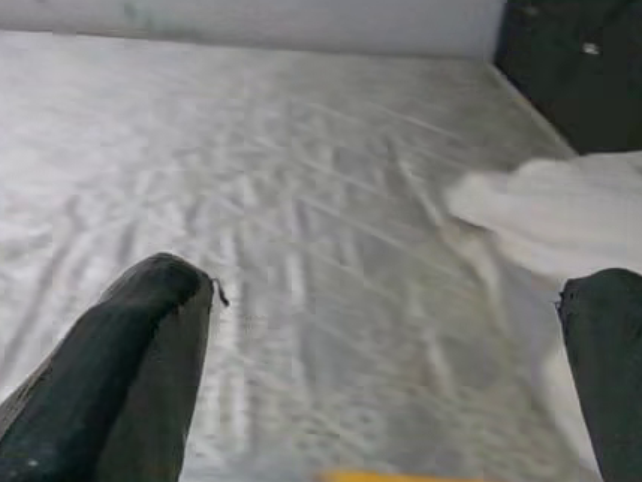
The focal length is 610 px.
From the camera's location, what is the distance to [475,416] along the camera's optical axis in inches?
22.19

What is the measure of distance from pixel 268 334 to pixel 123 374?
22.39 inches

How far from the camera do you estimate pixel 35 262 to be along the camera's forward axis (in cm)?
69.7

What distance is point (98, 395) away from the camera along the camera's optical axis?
6.3 cm

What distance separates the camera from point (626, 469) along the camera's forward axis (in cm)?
8.1

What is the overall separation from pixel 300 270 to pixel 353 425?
0.233 meters

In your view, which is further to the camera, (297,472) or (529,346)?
(529,346)

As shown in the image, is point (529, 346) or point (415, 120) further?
point (415, 120)

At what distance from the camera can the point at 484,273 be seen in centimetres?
68.0

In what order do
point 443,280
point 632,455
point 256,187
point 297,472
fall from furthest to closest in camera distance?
point 256,187, point 443,280, point 297,472, point 632,455

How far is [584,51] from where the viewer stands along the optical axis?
103.6 centimetres

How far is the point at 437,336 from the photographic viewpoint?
2.137 ft

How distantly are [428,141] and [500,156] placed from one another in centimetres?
12.5

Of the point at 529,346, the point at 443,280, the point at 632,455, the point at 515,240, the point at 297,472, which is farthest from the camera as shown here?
the point at 443,280

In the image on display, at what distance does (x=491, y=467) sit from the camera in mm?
519

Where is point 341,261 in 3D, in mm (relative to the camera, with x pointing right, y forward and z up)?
(27, 747, -25)

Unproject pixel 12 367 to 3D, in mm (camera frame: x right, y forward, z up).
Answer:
(-284, 566, -117)

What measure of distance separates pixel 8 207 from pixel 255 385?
17.37 inches

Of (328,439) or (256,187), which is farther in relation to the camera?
(256,187)

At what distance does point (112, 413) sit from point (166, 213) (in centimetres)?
76.2

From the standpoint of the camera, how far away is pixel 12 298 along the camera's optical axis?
64.4 cm

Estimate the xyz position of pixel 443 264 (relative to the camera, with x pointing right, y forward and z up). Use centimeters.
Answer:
(15.5, 76.0, -3.0)

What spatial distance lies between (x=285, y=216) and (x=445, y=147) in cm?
36.4
